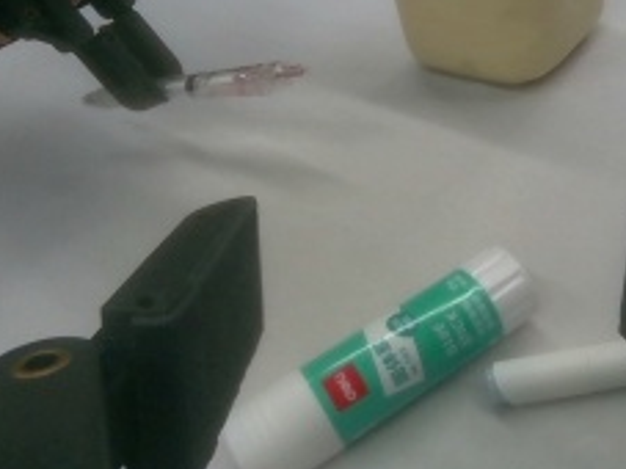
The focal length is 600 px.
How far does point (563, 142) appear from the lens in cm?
23.8

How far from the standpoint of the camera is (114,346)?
0.071 meters

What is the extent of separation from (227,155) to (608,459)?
216 mm

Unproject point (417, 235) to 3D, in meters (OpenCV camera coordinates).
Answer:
(0.041, 0.000, 0.227)

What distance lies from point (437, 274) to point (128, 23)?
0.614 ft

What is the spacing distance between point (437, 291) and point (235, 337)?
0.099 meters

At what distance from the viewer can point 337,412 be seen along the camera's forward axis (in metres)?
0.165

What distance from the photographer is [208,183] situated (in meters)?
0.291

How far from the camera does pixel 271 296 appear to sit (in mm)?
230

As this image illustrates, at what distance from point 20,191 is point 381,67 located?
7.97 inches

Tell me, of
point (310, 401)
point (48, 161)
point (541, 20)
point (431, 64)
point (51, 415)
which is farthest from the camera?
point (48, 161)

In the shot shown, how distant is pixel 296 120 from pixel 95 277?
120 millimetres

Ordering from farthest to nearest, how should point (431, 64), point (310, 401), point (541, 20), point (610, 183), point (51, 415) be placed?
point (431, 64) → point (541, 20) → point (610, 183) → point (310, 401) → point (51, 415)

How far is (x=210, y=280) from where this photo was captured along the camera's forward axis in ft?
0.260

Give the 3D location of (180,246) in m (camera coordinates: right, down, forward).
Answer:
(-0.018, 0.002, 0.086)

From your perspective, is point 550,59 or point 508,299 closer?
point 508,299

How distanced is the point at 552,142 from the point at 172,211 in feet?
0.566

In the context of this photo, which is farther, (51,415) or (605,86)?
(605,86)

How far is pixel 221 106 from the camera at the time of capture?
1.112 ft

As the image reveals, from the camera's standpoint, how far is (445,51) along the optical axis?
0.278 m

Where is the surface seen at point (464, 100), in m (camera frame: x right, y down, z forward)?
(0.073, -0.064, 0.277)

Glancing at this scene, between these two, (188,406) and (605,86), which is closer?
(188,406)

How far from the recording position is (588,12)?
0.262 m
